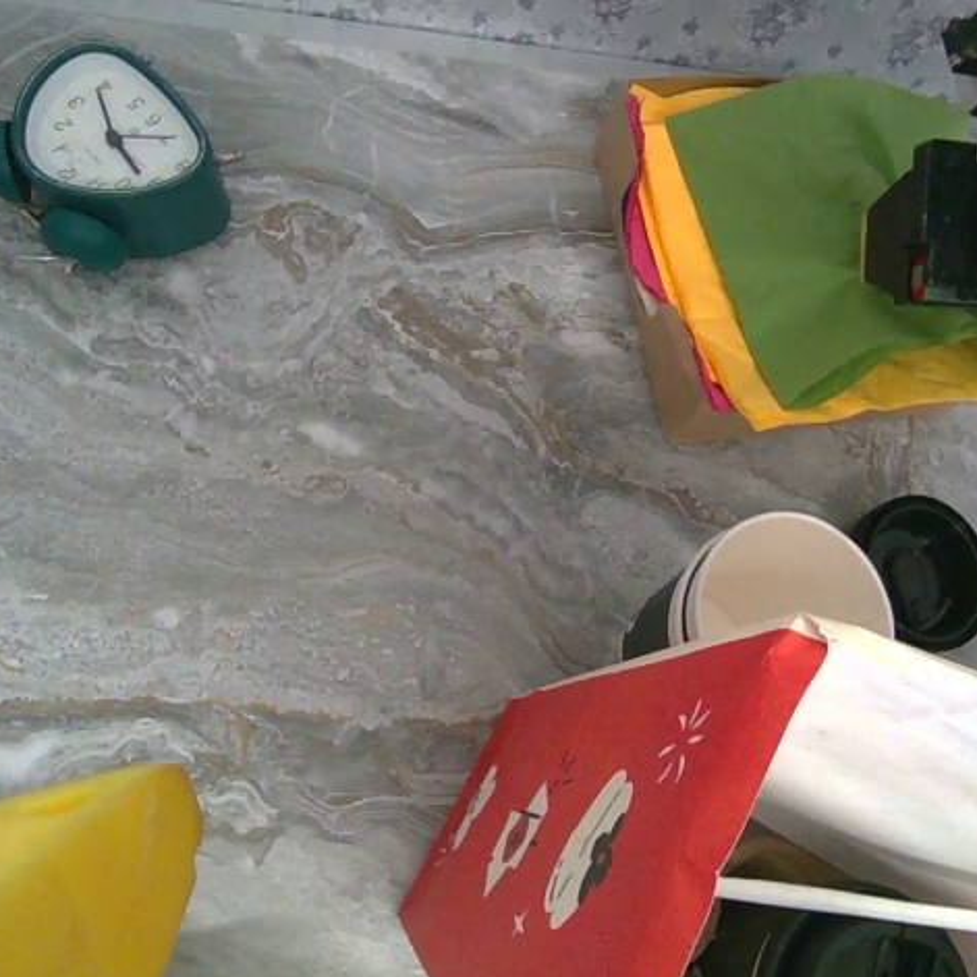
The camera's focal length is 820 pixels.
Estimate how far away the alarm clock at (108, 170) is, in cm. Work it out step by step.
Real size ≈ 9.0 cm
Endpoints: (42, 235), (182, 99)
Apparent size = √((182 − 42)² + (235 − 99)²) = 195 px
Depth = focal length × real size ÷ apparent size = 820 × 9.0 ÷ 195 = 37.8 cm
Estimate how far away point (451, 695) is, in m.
0.397
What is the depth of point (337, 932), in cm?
35.4
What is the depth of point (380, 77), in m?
0.488
